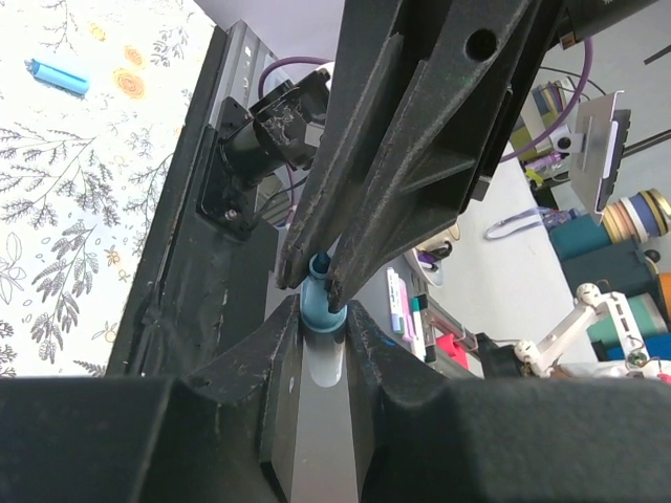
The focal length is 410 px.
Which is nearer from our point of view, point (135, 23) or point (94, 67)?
point (94, 67)

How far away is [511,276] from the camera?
2297 mm

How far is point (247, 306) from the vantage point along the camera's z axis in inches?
16.74

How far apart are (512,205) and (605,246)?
1.793 ft

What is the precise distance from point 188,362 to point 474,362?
30.53 inches

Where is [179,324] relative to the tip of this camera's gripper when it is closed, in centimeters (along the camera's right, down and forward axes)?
(-12.6, 4.2, 20.4)

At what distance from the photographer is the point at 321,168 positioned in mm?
112

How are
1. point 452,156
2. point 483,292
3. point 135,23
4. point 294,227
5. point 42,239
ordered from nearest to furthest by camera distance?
point 294,227, point 452,156, point 42,239, point 135,23, point 483,292

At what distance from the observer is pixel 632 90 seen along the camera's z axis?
242.5 centimetres

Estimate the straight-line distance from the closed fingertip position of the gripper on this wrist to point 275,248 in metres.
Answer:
0.357

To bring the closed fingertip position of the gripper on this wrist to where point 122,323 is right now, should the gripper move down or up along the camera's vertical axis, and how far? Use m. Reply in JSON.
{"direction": "down", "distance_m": 0.034}

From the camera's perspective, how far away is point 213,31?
577mm

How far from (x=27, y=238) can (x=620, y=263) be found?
2.423 metres

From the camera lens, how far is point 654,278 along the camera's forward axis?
1.910 m

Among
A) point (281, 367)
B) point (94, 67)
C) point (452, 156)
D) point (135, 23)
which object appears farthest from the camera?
point (135, 23)

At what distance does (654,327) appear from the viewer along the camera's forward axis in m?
1.818

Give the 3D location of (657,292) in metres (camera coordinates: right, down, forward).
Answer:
(1.529, 0.174, 1.878)

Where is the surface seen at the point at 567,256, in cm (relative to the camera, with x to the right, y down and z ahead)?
(132.2, 0.5, 224.3)

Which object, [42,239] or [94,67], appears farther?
[94,67]

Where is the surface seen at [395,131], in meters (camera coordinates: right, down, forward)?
(0.018, -0.033, 0.109)

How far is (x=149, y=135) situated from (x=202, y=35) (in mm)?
226

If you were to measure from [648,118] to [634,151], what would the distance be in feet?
0.649

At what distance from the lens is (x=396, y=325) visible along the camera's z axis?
680 millimetres

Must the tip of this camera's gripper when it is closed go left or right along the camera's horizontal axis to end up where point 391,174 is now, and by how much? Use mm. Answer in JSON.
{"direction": "right", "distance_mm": 18}

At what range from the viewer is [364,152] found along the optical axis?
0.125 m

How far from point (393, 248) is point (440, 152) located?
1.35 inches
